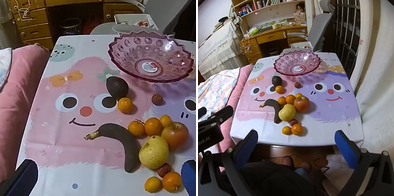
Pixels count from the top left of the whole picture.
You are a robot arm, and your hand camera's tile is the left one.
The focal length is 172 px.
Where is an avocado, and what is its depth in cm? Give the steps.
Location: (117, 87)
Edge pixels: (107, 91), (126, 82)
Span in pixels = √((126 − 107)² + (91 − 82)²) = 21 px
Physical span ≈ 5.7 cm
Depth = focal length × physical span ÷ span in pixels = 172 × 5.7 ÷ 21 = 46.7 cm
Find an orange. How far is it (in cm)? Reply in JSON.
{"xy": [125, 105], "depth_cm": 43.6}
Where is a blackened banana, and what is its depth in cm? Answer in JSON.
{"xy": [129, 145], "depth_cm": 38.0}
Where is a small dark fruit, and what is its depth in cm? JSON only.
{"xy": [157, 99], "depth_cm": 45.6}
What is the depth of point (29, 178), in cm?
9.7
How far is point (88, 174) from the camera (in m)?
0.368
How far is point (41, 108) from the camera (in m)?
0.473
